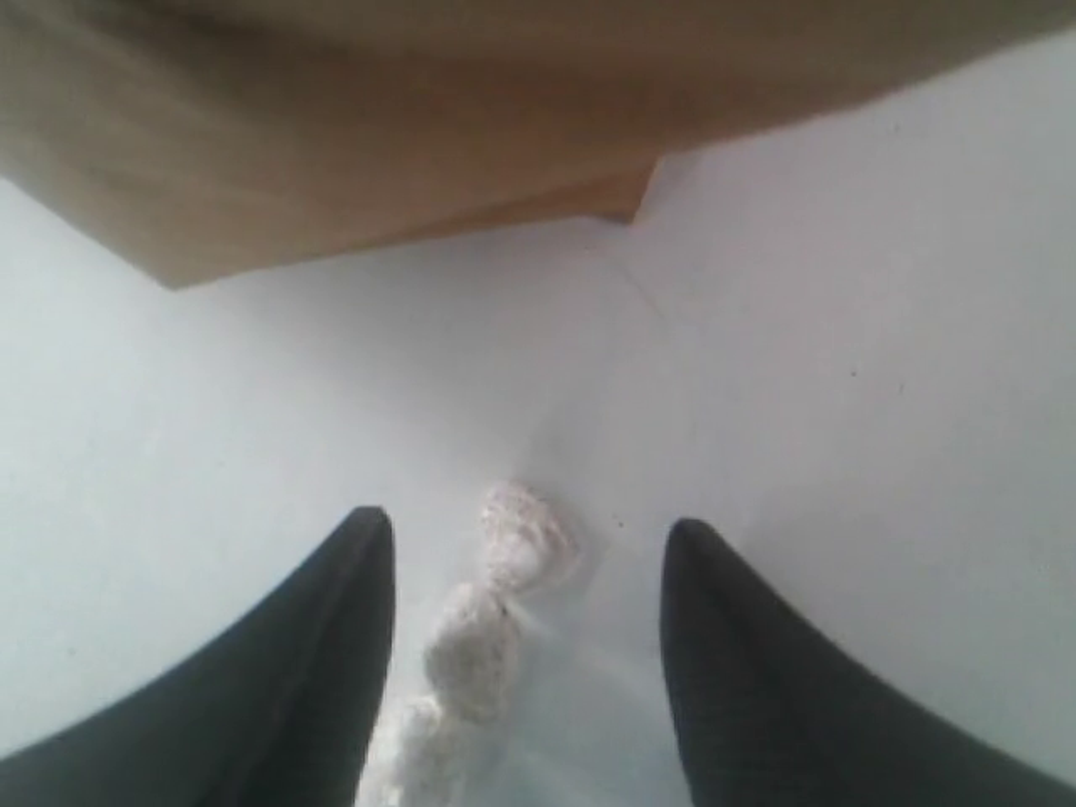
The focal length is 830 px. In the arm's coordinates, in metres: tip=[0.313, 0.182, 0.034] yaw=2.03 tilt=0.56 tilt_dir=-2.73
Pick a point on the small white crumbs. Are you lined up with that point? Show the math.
Small white crumbs: pixel (478, 632)
Going straight down, the gripper lands at: (526, 581)
Offset right in the picture ≈ -0.008 m
Offset up in the picture ≈ -0.009 m
Picture right, in the arm's axes = (cos(yaw), sin(yaw)) = (cos(2.03), sin(2.03)) = (-0.443, 0.896)
Picture up, in the arm's axes = (-sin(yaw), cos(yaw)) = (-0.896, -0.443)
Move = offset right * picture right + offset up * picture up = -0.008 * (-0.443, 0.896) + (-0.009) * (-0.896, -0.443) = (0.012, -0.003) m
Goal = tip + move = (0.313, 0.182) + (0.012, -0.003) = (0.325, 0.179) m
Distance to move = sqrt(0.012^2 + (-0.003)^2) = 0.012 m
Lined up (within 0.02 m)? 0.012 < 0.02, so yes
